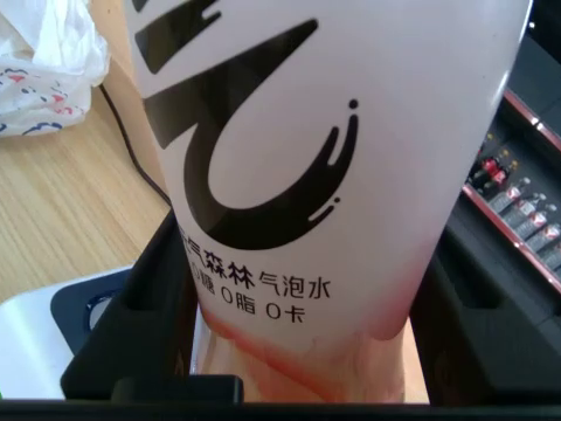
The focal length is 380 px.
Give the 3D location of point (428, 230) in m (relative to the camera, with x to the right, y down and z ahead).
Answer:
(0.027, 0.004, 0.072)

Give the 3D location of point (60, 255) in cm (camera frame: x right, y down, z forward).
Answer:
(-12.6, 2.6, 21.5)

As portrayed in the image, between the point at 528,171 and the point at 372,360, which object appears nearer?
the point at 372,360

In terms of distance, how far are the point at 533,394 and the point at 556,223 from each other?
1.944 metres

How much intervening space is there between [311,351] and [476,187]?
1.881 m

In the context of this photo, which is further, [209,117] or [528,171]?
[528,171]

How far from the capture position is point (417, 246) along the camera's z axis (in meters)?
0.073

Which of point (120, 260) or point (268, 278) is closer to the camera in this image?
point (268, 278)

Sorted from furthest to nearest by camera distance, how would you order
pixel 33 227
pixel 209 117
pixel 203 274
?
pixel 33 227
pixel 203 274
pixel 209 117

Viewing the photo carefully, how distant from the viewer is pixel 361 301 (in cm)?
7.7

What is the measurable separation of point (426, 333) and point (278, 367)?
3.6 cm

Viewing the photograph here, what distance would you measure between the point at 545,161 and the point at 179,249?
1.939m

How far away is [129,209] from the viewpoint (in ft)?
0.974

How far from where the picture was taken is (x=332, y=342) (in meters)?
0.082

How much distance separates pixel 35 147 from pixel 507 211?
73.20 inches

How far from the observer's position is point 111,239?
0.845 ft

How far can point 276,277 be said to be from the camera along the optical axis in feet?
0.235

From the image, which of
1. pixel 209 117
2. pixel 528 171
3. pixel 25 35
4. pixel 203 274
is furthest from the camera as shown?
pixel 528 171

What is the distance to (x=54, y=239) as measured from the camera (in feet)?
0.718

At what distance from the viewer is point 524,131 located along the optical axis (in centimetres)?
162.5

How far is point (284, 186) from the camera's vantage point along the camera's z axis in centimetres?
6.1

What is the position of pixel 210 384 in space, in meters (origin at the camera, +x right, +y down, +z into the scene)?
(-0.011, 0.028, 0.061)

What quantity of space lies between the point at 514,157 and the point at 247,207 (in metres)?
1.922
